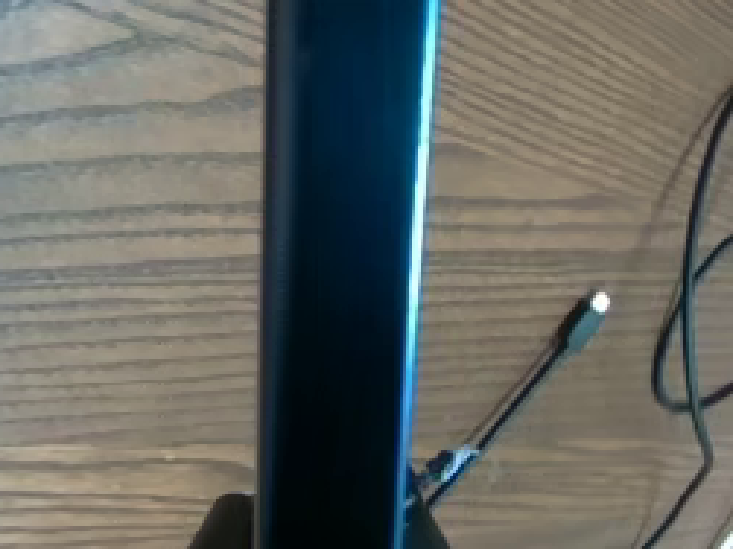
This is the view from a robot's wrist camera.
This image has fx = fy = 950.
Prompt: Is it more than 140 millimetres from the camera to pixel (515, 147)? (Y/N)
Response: Y

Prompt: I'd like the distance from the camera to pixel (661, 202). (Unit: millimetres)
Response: Approximately 433 millimetres

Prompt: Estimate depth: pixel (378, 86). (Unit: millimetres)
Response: Approximately 56 millimetres

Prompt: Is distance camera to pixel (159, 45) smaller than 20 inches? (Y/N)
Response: Y

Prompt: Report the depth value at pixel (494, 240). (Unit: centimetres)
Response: Approximately 36.3 centimetres

